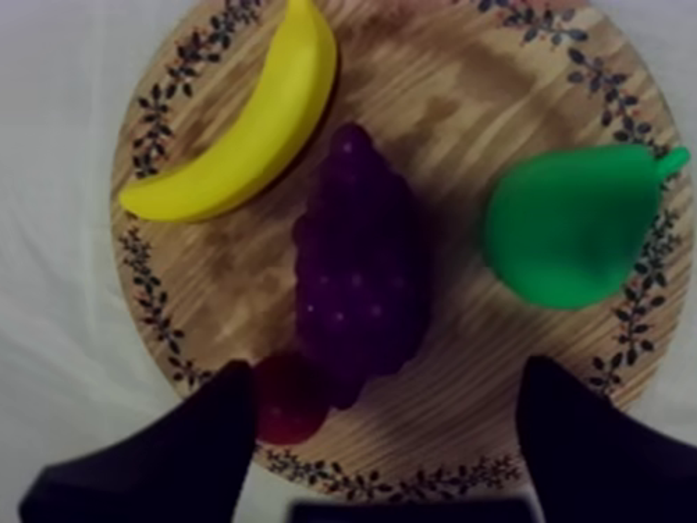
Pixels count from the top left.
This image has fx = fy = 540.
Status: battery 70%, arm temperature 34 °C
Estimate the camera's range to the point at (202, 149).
around 28.9 cm
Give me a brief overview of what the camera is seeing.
Several pieces of what look like toy fruit sit on a round, wood-grained plate with a leafy pattern around its rim. The plate rests on a pale surface, and dark gripper fingers reach in from the bottom of the view.
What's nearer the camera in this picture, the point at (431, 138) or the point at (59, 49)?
the point at (431, 138)
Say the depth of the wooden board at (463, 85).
around 25.0 cm
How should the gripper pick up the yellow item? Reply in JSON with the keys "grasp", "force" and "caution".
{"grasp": "close the fingers across the middle of its curved body", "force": "gentle", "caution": "avoid knocking the purple item beside it"}
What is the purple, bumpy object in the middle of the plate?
It looks like a toy bunch of grapes.
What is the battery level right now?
70%
